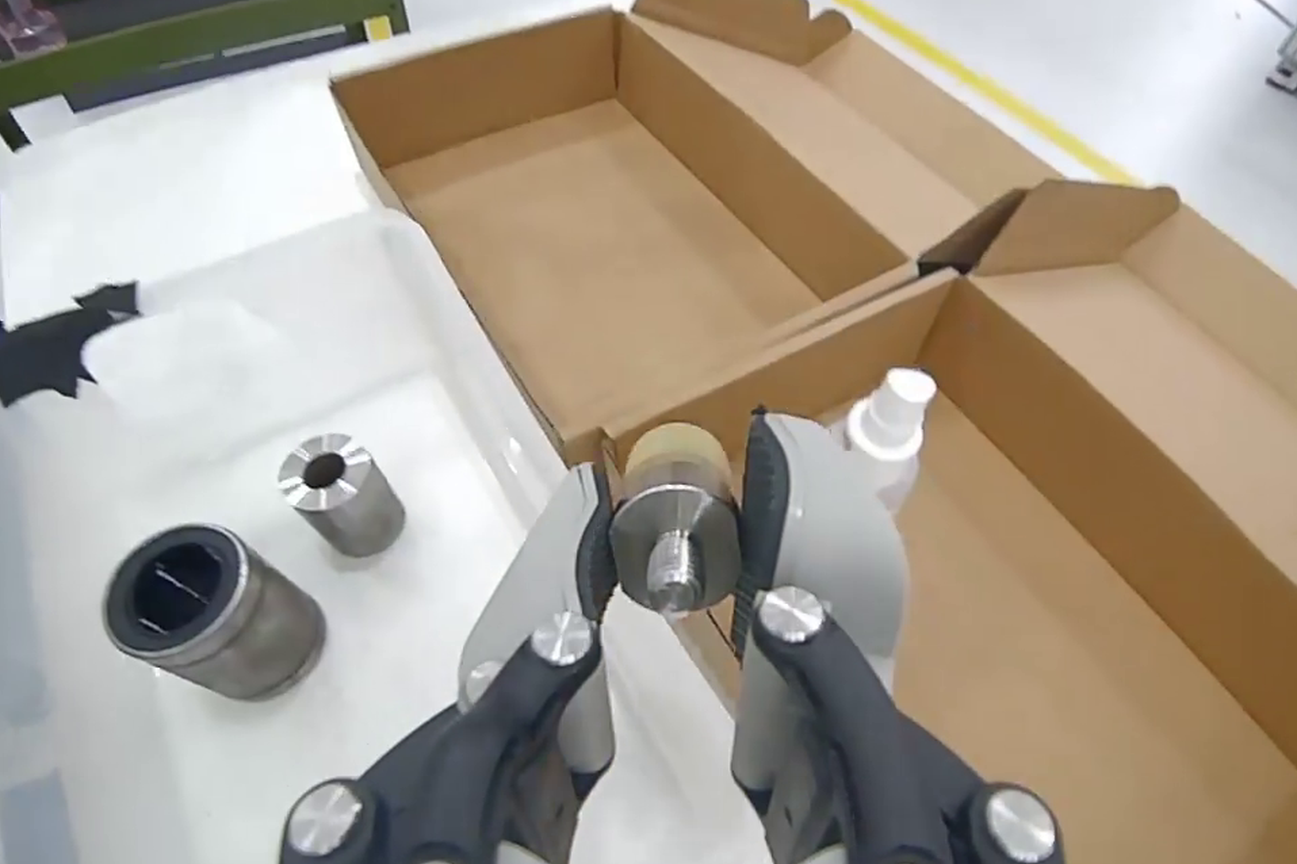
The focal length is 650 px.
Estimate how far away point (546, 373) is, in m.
0.365
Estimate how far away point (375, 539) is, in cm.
30.0
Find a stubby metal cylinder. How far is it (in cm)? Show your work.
Pixel: (190, 581)
Edge pixels: (119, 568), (320, 652)
Span in pixels = √((320 − 119)² + (652 − 568)²) = 218 px
Real span ≈ 7.9 cm
Depth = focal length × real span ÷ span in pixels = 650 × 7.9 ÷ 218 = 23.6 cm
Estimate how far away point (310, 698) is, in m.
0.273
